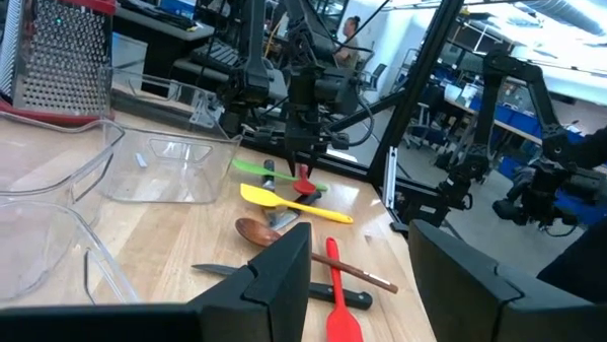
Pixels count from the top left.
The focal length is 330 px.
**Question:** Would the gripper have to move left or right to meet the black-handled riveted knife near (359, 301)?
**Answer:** Easy: right.

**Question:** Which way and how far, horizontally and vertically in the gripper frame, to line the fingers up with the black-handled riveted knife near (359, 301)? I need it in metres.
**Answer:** Move the gripper 0.027m right and 0.218m down.

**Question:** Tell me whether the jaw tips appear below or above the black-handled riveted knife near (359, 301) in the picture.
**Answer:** The jaw tips appear above the black-handled riveted knife near (359, 301) in the picture.

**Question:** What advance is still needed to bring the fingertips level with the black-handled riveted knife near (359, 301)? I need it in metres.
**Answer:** Around 0.217m forward.

